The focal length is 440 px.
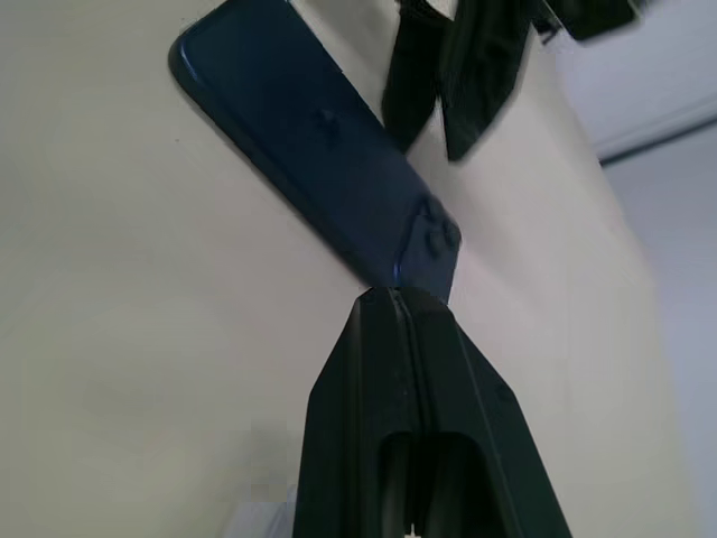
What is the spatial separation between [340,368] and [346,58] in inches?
7.54

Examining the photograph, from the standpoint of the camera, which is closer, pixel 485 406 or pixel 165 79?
pixel 485 406

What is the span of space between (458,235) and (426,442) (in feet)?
0.610

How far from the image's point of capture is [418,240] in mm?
206

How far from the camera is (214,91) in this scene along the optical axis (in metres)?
0.145

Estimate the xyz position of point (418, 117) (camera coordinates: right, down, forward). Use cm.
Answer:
(3.2, -7.4, 21.6)

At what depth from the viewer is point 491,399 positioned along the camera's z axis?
64mm

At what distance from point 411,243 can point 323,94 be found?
75 millimetres

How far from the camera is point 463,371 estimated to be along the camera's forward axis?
0.214 ft

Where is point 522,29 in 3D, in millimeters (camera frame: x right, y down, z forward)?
(61, -85, 156)

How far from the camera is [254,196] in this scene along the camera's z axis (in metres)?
0.153

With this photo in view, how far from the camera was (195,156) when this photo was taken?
0.463 feet

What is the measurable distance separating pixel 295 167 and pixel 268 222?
0.079ft

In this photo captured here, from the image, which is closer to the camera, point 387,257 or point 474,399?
point 474,399

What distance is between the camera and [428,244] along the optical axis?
211 mm

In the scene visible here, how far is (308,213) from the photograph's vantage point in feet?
0.546

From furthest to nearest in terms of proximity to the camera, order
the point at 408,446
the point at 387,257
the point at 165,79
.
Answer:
the point at 387,257 > the point at 165,79 > the point at 408,446

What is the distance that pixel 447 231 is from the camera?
0.738ft

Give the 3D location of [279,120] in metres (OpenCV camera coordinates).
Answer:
(-0.027, -0.055, 0.163)

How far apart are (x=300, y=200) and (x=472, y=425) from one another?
0.395ft

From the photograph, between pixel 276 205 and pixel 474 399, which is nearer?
pixel 474 399

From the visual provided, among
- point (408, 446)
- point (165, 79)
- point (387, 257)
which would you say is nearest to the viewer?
point (408, 446)
